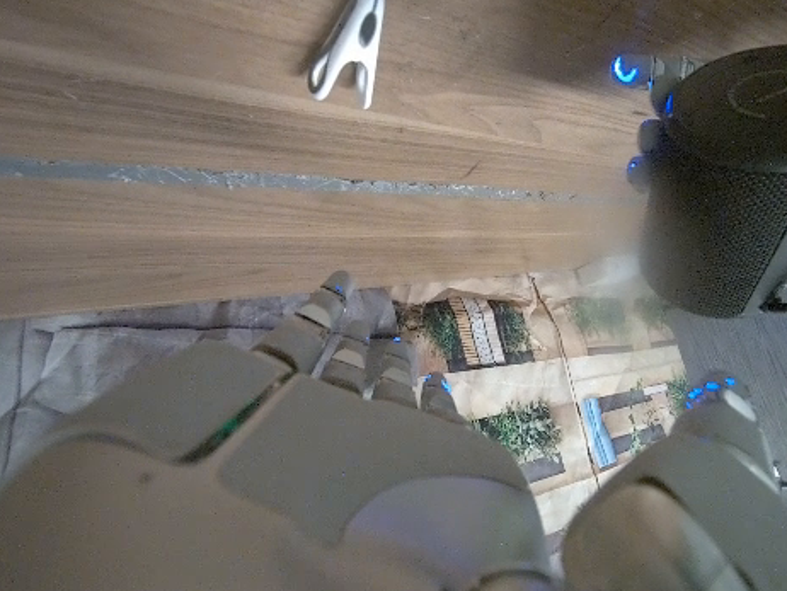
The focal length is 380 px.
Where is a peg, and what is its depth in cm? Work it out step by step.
Pixel: (346, 45)
Opposite edges: (326, 42), (378, 50)
Apparent span = √((378 - 326)² + (50 - 42)²) = 53 px
Actual span ≈ 2.7 cm
Depth = focal length × actual span / apparent span = 380 × 2.7 / 53 = 19.4 cm
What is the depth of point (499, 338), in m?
0.693
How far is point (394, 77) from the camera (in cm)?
23.8
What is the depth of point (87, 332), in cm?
41.0
